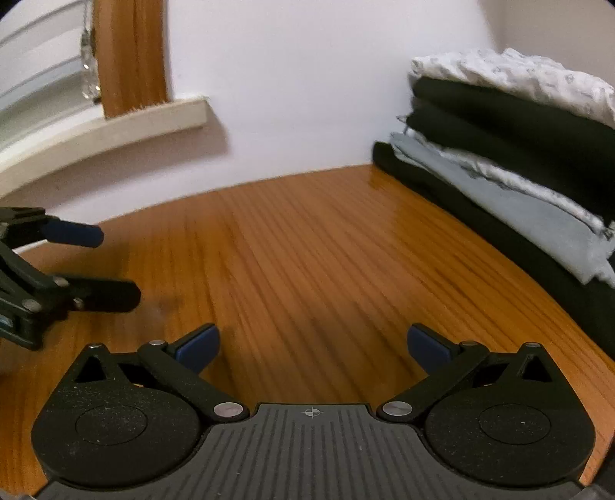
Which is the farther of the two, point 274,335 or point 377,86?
point 377,86

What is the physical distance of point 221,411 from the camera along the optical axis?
5.6 centimetres

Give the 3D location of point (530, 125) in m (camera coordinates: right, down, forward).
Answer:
(0.222, -0.136, 0.211)

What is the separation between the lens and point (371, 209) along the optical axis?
29.5cm

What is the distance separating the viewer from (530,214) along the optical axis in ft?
0.744

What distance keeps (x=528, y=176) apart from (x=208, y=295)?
0.341 m

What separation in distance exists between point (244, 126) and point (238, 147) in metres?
0.026

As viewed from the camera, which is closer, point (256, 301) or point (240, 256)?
point (256, 301)

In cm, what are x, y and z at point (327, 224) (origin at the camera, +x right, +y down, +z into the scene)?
(1.2, -3.1, 27.2)

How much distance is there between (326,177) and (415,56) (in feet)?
0.782

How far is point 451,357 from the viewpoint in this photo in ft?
0.293

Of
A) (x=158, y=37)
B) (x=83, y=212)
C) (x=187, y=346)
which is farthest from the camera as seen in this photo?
(x=83, y=212)

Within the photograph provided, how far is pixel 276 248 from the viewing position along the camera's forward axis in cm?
24.2

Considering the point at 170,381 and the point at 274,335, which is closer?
the point at 170,381

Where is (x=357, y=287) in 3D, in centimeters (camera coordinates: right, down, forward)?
(3.1, 2.1, 20.5)

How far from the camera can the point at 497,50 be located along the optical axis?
0.376m

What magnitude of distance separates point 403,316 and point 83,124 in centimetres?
34.7

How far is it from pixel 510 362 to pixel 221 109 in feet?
1.067

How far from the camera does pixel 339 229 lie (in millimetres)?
264

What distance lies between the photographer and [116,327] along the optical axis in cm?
17.0

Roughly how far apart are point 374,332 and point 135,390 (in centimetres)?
14.4

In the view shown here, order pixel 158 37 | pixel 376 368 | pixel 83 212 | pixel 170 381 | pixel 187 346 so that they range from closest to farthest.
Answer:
1. pixel 170 381
2. pixel 187 346
3. pixel 376 368
4. pixel 158 37
5. pixel 83 212

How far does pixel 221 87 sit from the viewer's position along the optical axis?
0.851 feet
